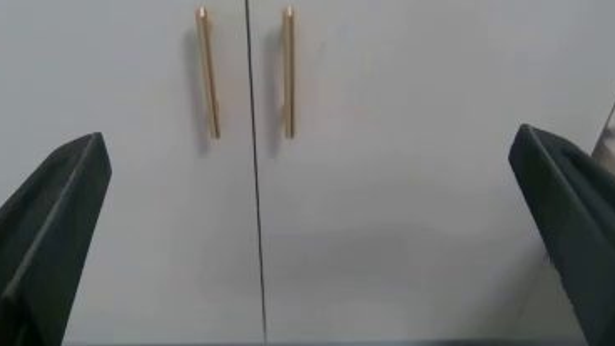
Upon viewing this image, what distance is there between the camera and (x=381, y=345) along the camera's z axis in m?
1.071

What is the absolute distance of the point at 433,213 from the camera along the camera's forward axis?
2.465 feet

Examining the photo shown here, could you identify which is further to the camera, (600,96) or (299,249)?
(299,249)

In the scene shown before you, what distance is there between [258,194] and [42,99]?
11.14 inches

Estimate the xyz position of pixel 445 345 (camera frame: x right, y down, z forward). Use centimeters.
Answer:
(26.8, 33.9, 108.7)

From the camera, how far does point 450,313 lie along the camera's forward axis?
92.3 cm

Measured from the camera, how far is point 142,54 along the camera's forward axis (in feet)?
1.827

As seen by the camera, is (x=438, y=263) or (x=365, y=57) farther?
(x=438, y=263)

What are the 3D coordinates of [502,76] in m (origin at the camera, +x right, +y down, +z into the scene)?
(0.211, -0.106, 0.609)

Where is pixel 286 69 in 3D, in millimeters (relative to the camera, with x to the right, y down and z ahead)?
(-23, -105, 553)

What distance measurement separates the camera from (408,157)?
0.680 meters

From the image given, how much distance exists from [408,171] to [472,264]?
22.9 cm

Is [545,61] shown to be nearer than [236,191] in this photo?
Yes

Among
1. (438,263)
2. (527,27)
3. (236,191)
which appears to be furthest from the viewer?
(438,263)

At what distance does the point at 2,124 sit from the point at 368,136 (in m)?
0.425

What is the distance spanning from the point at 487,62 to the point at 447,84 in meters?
0.047

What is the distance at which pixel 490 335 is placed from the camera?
0.970 metres

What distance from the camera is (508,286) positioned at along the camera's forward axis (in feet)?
2.876

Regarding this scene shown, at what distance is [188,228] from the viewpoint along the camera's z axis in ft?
2.433

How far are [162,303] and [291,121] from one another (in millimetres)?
424

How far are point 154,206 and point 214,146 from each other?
134 millimetres

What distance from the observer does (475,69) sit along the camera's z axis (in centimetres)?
60.0

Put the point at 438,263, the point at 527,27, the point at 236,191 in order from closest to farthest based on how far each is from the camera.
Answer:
the point at 527,27
the point at 236,191
the point at 438,263
